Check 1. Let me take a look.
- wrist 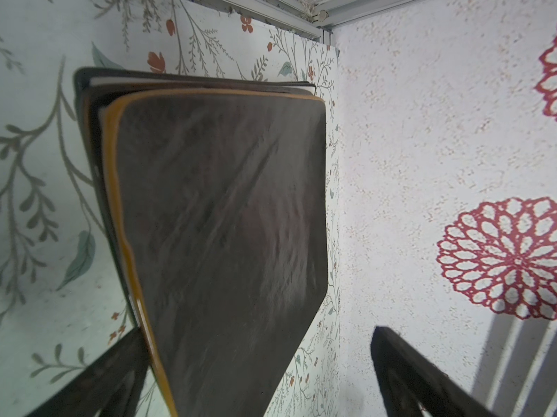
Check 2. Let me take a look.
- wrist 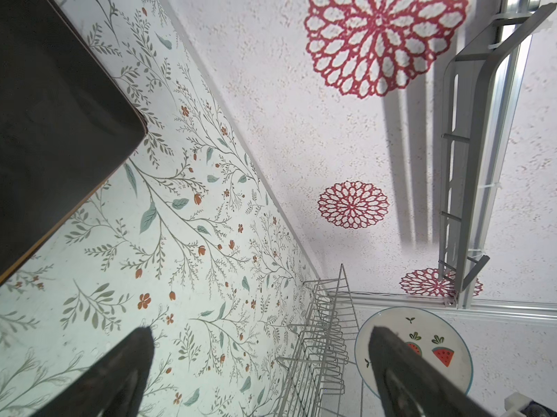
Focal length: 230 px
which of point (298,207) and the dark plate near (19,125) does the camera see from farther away point (298,207)
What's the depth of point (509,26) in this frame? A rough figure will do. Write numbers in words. two hundred ninety-seven millimetres
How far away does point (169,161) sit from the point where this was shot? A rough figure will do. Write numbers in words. three hundred fourteen millimetres
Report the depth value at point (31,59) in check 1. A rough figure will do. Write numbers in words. ninety millimetres
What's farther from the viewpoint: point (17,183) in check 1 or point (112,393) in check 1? point (17,183) in check 1
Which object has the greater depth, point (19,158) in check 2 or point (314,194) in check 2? point (314,194) in check 2
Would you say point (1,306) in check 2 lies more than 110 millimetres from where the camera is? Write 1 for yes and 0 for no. 1
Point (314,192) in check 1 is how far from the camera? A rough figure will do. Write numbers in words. two hundred forty-four millimetres
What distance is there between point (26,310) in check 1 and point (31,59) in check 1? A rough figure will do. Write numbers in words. one hundred three millimetres
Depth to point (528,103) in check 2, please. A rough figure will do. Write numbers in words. three hundred eighty-one millimetres
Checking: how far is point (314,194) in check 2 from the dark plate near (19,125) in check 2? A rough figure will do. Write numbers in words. five hundred forty-three millimetres
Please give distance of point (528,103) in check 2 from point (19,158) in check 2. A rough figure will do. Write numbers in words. six hundred nine millimetres
